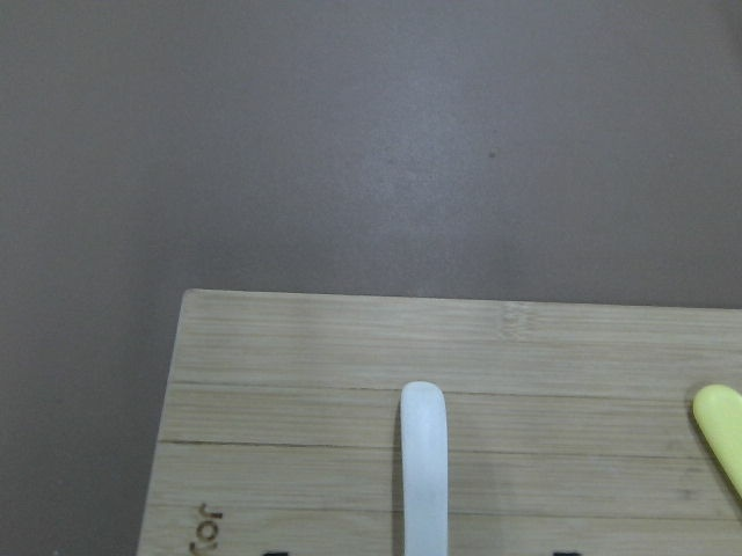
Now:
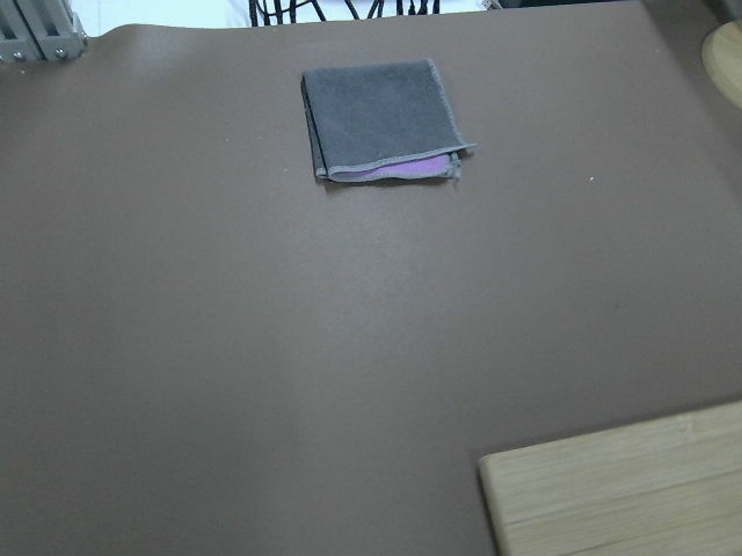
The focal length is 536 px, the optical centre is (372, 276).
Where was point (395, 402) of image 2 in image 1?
[114, 206]
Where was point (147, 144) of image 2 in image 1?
out of view
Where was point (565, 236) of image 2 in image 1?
[453, 56]
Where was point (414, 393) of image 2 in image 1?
[146, 201]
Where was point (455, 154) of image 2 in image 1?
out of view
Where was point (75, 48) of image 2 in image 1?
out of view
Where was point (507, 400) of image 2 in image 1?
[273, 236]
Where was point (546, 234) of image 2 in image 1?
[427, 49]
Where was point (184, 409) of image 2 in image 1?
out of view
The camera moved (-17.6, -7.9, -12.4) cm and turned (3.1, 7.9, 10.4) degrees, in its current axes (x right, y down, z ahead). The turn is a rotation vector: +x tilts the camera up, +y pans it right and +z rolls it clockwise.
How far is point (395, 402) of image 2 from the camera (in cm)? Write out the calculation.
Same point in image 1: (114, 206)
Lens distortion: small
Without the rotation = (114, 206) rotated by (-3.1, -7.9, -10.4) degrees = (11, 289)
Parallax in x = 11 - 395 = -384 px
Pixels from centre = 11 - 372 = -361 px
Depth = (focal length * move right - pixels from centre * move ahead) / parallax = (536 * (-17.6) - (-361) * (-12.4)) / (-384) = (-9433.6 - 4476.4) / (-384) = -13910 / (-384) = 36.2 cm
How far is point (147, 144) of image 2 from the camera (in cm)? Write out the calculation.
Same point in image 1: out of view, so can't triangulate
Depth by eye: about 43.9 cm
